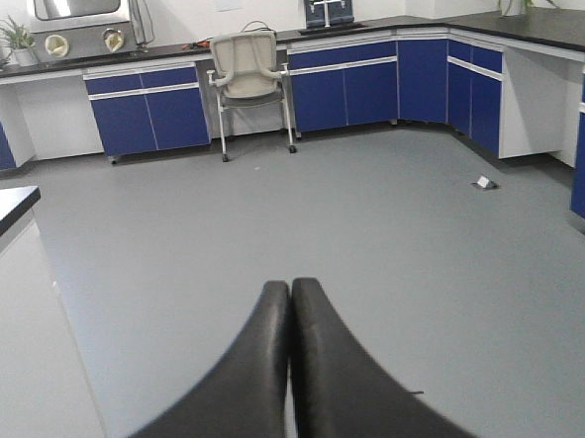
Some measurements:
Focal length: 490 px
Work out how much farther the spot at pixel (x=180, y=222) lies from the camera than the spot at pixel (x=376, y=294) does.
1. 2.5 ft 2. 0.7 ft 3. 1.4 ft
Answer:
1. 2.5 ft
ok so the spot at pixel (x=503, y=174) and the spot at pixel (x=418, y=360), which one is further away from the camera in this shot
1. the spot at pixel (x=503, y=174) 2. the spot at pixel (x=418, y=360)
Answer:
1. the spot at pixel (x=503, y=174)
Need depth of the spot at pixel (x=480, y=129) from the camera.
1. 29.1 ft 2. 9.5 ft 3. 50.9 ft 4. 16.6 ft
Answer:
2. 9.5 ft
Report the point-to-point distance between the spot at pixel (x=68, y=148) and the spot at pixel (x=376, y=294).
1. 5.2 ft 2. 18.9 ft 3. 10.0 ft 4. 35.9 ft
Answer:
3. 10.0 ft
Guess how far the spot at pixel (x=68, y=148) is from the lens.
1. 4.6 ft 2. 7.6 ft 3. 12.7 ft
Answer:
3. 12.7 ft
The spot at pixel (x=289, y=187) is how far from the camera?
1. 4.4 ft 2. 1.0 ft 3. 2.1 ft 4. 9.4 ft
Answer:
4. 9.4 ft
